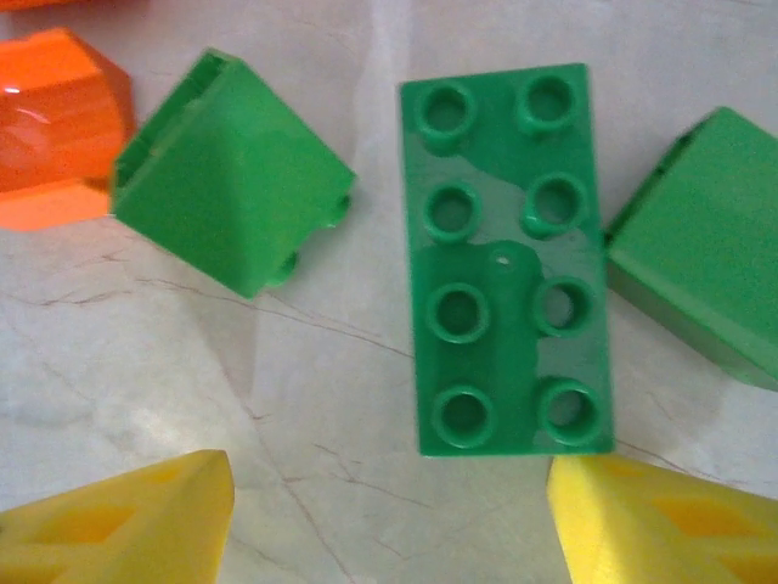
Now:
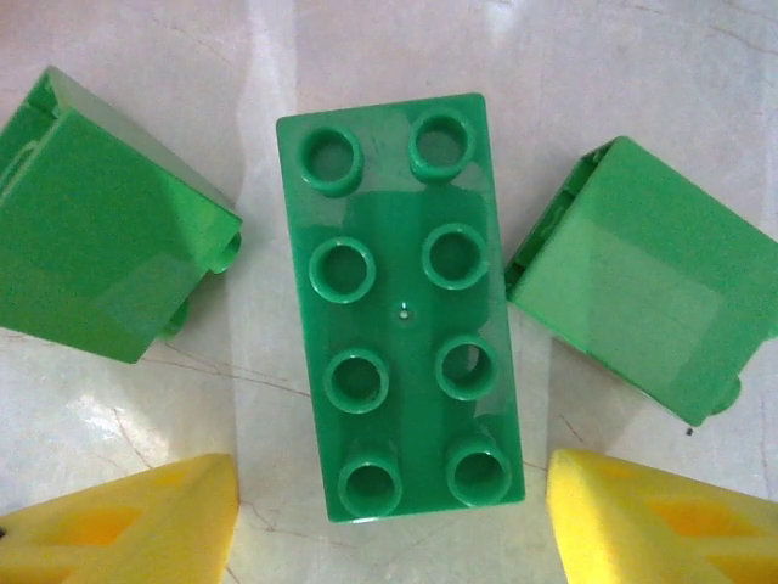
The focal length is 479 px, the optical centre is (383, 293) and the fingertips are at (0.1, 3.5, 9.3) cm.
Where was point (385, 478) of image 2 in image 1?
[479, 411]
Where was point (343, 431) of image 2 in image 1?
[439, 366]
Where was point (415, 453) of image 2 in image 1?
[508, 391]
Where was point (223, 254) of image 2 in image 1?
[333, 212]
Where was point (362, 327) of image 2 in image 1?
[464, 265]
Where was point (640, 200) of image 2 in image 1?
[739, 163]
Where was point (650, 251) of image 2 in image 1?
[750, 211]
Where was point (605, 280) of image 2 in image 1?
[703, 234]
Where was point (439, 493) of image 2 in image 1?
[526, 434]
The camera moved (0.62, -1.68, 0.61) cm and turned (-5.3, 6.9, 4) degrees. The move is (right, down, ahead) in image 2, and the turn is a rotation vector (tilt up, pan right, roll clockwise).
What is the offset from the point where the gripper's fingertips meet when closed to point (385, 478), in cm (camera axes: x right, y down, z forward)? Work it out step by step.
Same point in image 1: (479, 411)
Lens distortion: small
Without the rotation = (479, 411) rotated by (5.3, -6.9, -4) degrees = (425, 359)
Disparity in y = 359 − 478 = -119 px
Pixels from centre = 359 − 293 = 66 px
Depth = (focal length × move down − pixels from centre × move ahead) ÷ disparity = (479 × (-1.68) − 66 × 0.61) ÷ (-119) = (-804.72 − 40.26) ÷ (-119) = -844.98 ÷ (-119) = 7.1 cm
Right of the camera = (x − centre x) × depth ÷ focal length = (385 − 383) × 7.1 ÷ 479 = 0.0 cm
Down from the camera = (y − centre y) × depth ÷ focal length = (478 − 293) × 7.1 ÷ 479 = 2.7 cm
Offset = (right, down, depth) − fingertips = (0.0, 2.7, 7.1) − (0.1, 3.5, 9.3) = (-0.1, -0.8, -2.2) cm
Would closing now pinch that exact spot? maybe
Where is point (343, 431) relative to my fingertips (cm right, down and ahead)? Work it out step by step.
Same point in image 1: (439, 366)
Lens distortion: small
Without the rotation = (439, 366) rotated by (5.3, -6.9, -4) degrees = (384, 319)
Disparity in y = 319 − 431 = -112 px
Pixels from centre = 319 − 293 = 26 px
Depth = (focal length × move down − pixels from centre × move ahead) ÷ disparity = (479 × (-1.68) − 26 × 0.61) ÷ (-112) = (-804.72 − 15.86) ÷ (-112) = -820.58 ÷ (-112) = 7.3 cm
Right of the camera = (x − centre x) × depth ÷ focal length = (343 − 383) × 7.3 ÷ 479 = -0.6 cm
Down from the camera = (y − centre y) × depth ÷ focal length = (431 − 293) × 7.3 ÷ 479 = 2.1 cm
Offset = (right, down, depth) − fingertips = (-0.6, 2.1, 7.3) − (0.1, 3.5, 9.3) = (-0.7, -1.4, -2.0) cm
Would closing now pinch that exact spot? no
